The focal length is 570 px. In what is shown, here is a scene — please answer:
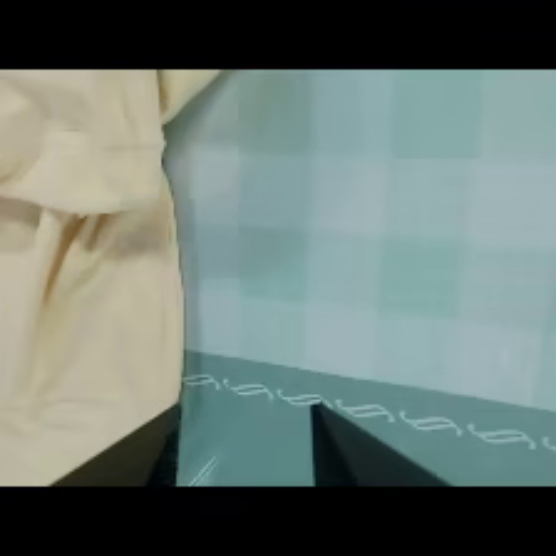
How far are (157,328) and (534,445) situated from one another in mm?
220

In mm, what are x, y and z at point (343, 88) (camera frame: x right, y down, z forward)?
(50, -109, 280)

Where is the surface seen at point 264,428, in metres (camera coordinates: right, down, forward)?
(0.014, 0.075, 0.355)

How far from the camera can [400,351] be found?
308mm

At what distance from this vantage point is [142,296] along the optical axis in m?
0.351

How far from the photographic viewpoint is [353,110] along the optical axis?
0.281 meters

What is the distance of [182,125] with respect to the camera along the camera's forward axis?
315 mm

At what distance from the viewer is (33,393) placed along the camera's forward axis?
15.33 inches

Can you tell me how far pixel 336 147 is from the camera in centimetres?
28.8

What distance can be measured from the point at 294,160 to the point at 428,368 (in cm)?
13.2

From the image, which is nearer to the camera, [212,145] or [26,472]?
[212,145]

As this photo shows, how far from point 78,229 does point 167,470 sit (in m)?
0.214

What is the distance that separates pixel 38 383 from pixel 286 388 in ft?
0.561

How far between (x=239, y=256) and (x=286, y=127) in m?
0.075

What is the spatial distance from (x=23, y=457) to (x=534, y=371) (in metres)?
0.340

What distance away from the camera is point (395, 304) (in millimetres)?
301

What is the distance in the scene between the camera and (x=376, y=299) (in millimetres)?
304

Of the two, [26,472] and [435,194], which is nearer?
[435,194]

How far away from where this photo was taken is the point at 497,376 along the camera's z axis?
29.3cm

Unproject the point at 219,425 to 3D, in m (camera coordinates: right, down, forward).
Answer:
(-0.014, 0.075, 0.367)
